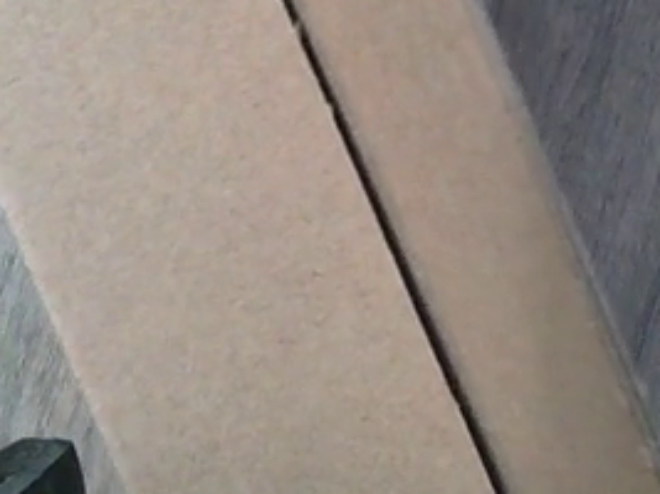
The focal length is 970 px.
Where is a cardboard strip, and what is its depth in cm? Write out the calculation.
Position in the image: (213, 267)
Edge pixels: (10, 215), (314, 84)
Apparent size = sqrt((314 - 10)^2 + (215 - 84)^2) = 331 px
Actual size: about 2.8 cm
Distance = focal length * actual size / apparent size = 970 * 2.8 / 331 = 8.2 cm
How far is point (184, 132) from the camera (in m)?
0.09
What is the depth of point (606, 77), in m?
0.24
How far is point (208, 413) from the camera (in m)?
0.08
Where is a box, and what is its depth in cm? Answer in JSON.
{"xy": [208, 28], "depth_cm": 8.6}
